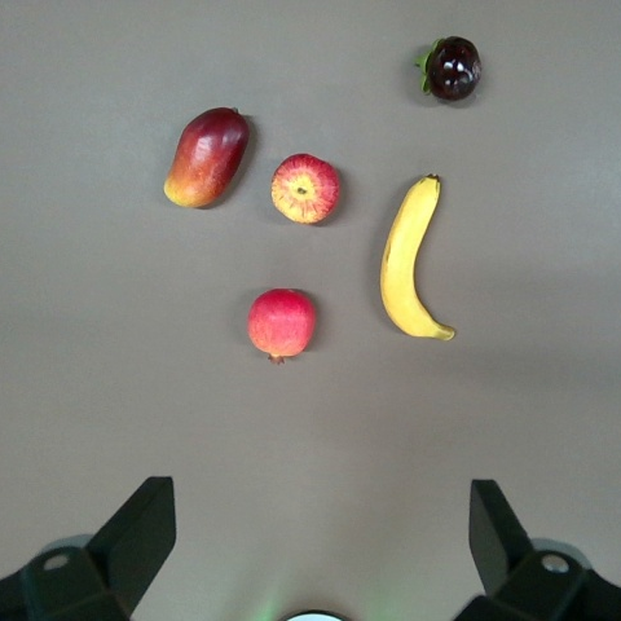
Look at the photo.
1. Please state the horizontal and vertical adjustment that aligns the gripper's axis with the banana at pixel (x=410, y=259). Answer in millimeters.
right by 74 millimeters and up by 90 millimeters
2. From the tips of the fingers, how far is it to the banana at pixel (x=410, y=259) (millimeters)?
approx. 426 millimeters
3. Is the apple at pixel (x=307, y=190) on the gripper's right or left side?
left
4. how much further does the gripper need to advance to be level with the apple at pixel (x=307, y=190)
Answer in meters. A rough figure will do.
approx. 0.38 meters
